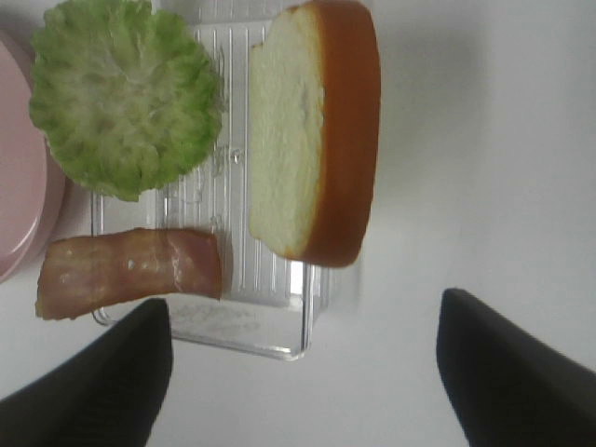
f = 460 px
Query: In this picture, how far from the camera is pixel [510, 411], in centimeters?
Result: 8.7 centimeters
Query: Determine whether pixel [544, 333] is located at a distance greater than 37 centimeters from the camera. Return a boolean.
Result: False
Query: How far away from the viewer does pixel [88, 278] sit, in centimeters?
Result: 25.9 centimeters
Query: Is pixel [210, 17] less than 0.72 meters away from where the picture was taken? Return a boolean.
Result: True
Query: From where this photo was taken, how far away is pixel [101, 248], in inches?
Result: 10.4 inches
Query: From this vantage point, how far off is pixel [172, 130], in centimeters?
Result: 28.9 centimeters
